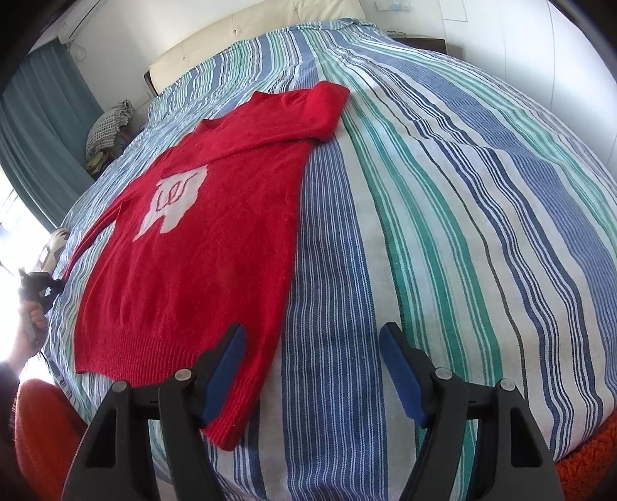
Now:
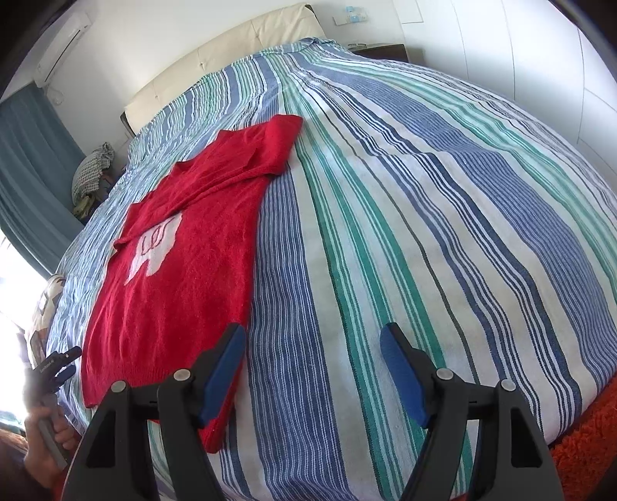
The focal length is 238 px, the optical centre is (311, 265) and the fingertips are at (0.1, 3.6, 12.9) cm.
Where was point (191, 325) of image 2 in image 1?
[212, 295]
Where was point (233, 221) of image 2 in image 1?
[272, 181]
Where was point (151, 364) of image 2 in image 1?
[157, 336]
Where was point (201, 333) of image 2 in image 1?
[224, 305]
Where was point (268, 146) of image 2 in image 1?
[313, 110]
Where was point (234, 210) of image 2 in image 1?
[274, 170]
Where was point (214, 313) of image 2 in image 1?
[243, 283]
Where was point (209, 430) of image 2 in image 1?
[224, 426]
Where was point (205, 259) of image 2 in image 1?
[235, 219]
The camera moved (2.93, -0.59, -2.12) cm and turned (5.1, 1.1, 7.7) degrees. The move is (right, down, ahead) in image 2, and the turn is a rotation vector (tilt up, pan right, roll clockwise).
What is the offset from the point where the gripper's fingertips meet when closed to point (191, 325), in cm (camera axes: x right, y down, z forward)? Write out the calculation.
Same point in image 1: (212, 295)
Lens distortion: too large to triangulate
Estimated depth ≈ 16.2 cm
Right of the camera ≈ -9.3 cm
Down from the camera ≈ 4.6 cm
From the fingertips = (right, down, depth) - fingertips = (-9.3, 4.6, 16.2) - (0.1, 3.6, 12.9) = (-9.4, 1.0, 3.3) cm
Is that point where the fingertips would close? no
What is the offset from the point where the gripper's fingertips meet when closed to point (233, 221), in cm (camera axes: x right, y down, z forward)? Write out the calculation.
Same point in image 1: (272, 181)
Lens distortion: too large to triangulate
Estimated depth ≈ 21.0 cm
Right of the camera ≈ -7.3 cm
Down from the camera ≈ -4.1 cm
From the fingertips = (right, down, depth) - fingertips = (-7.3, -4.1, 21.0) - (0.1, 3.6, 12.9) = (-7.4, -7.7, 8.1) cm
Is that point where the fingertips would close? no
